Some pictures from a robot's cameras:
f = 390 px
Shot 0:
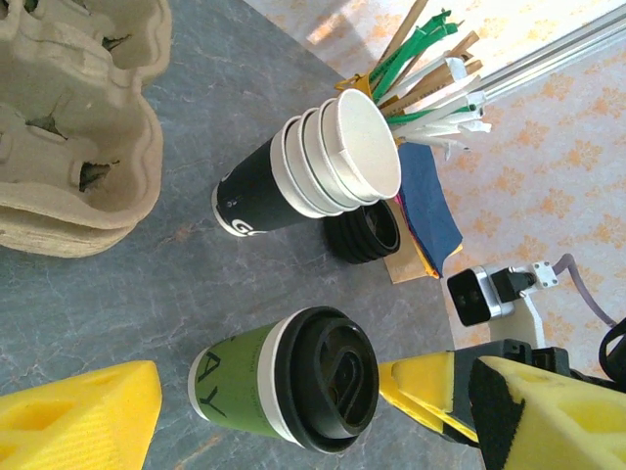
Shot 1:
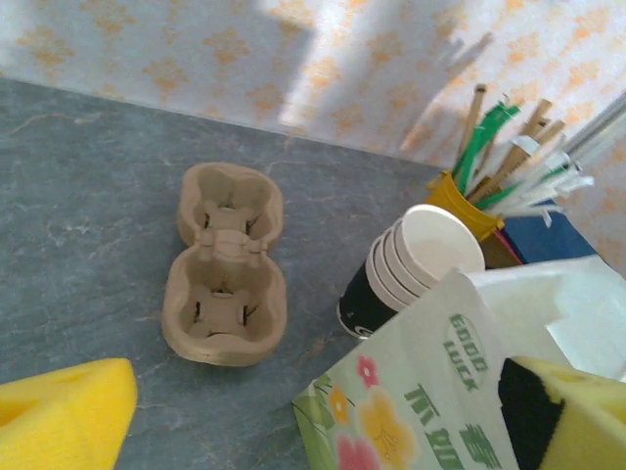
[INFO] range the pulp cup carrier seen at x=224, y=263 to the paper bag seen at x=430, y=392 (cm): 22.1
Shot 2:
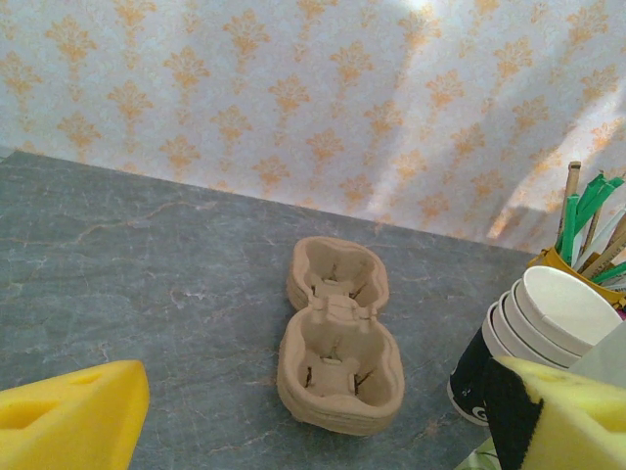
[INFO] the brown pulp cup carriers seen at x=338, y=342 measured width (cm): 10.2
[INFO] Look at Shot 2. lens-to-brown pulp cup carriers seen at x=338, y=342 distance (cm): 36.9
